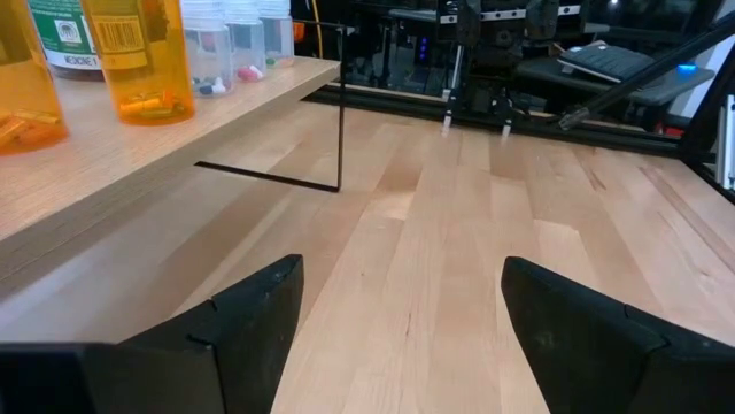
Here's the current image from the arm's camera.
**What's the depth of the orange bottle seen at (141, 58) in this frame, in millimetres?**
Around 170 mm.

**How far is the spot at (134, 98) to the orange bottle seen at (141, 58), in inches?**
Around 0.8 in.

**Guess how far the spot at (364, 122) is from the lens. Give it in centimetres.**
Around 63.5 cm.

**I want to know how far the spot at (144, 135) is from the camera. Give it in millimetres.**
Around 174 mm.

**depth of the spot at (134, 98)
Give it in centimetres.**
Around 17.8 cm.

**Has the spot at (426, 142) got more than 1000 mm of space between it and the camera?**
No.

